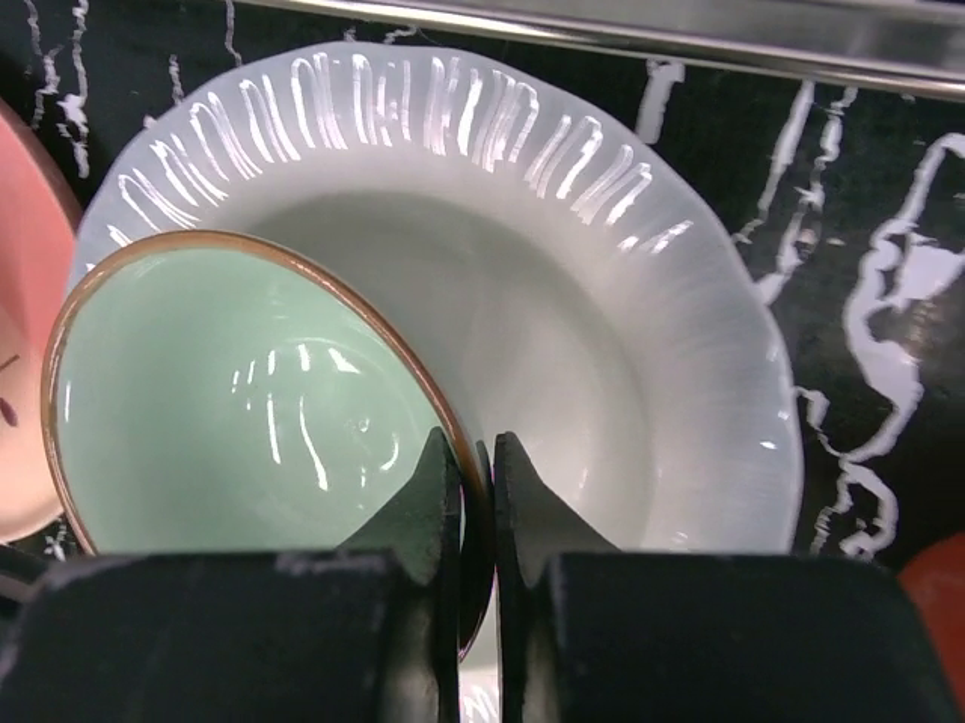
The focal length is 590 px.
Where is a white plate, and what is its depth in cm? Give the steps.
Position in the image: (564, 285)
Edge pixels: (167, 116), (795, 415)
Apparent size = √((795 - 167)² + (415 - 116)²) = 696 px
Actual size ≈ 16.5 cm
Depth = focal length · actual size / apparent size = 590 · 16.5 / 696 = 14.0 cm
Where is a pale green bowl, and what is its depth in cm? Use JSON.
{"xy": [235, 405], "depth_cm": 16.3}
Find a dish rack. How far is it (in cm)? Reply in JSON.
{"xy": [902, 45], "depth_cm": 13.8}
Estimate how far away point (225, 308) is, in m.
0.147
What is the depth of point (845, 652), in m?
0.030
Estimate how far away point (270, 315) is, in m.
0.151
